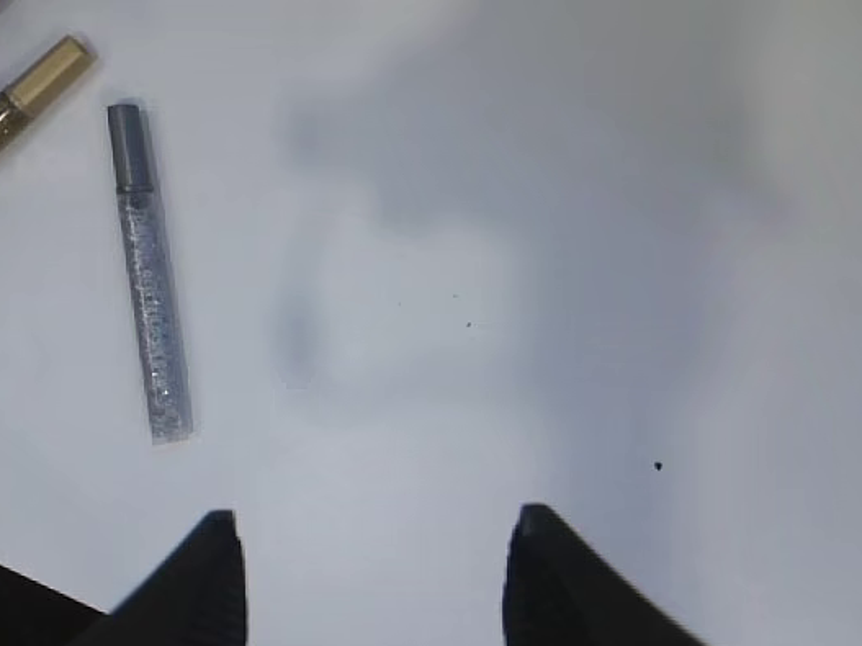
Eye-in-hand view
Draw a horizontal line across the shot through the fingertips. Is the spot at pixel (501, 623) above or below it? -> The spot at pixel (501, 623) appears below the fingertips in the shot.
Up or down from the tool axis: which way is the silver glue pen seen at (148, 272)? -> For pointing at the silver glue pen seen at (148, 272), the required vertical shift in the gripper's frame is down.
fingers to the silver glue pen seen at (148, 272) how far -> Right now, the silver glue pen seen at (148, 272) is 21.5cm from the gripper tips.
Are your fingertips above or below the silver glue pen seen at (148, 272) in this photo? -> In the photo, the fingertips are below the silver glue pen seen at (148, 272).
